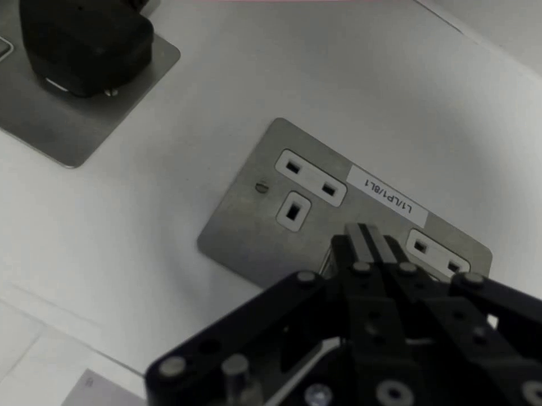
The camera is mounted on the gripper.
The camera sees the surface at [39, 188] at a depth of one hundred sixty-four millimetres.
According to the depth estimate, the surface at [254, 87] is two hundred fourteen millimetres from the camera.
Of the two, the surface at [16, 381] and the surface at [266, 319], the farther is the surface at [16, 381].
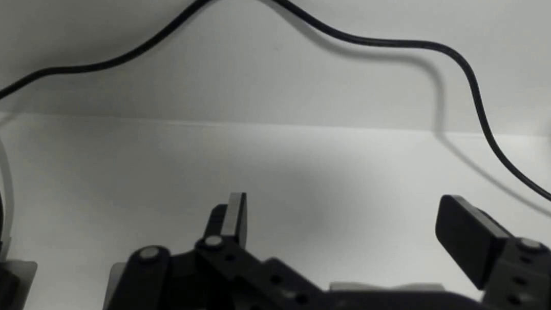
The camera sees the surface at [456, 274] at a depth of three hundred thirty-three millimetres.
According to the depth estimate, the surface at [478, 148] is four hundred thirty-six millimetres from the camera.
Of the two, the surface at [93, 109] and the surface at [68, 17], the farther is the surface at [93, 109].
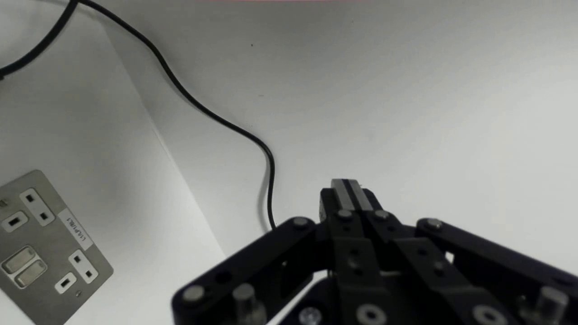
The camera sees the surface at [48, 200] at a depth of three hundred twenty-two millimetres.
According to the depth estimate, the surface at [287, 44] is three hundred forty-seven millimetres from the camera.
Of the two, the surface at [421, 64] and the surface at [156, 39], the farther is the surface at [156, 39].
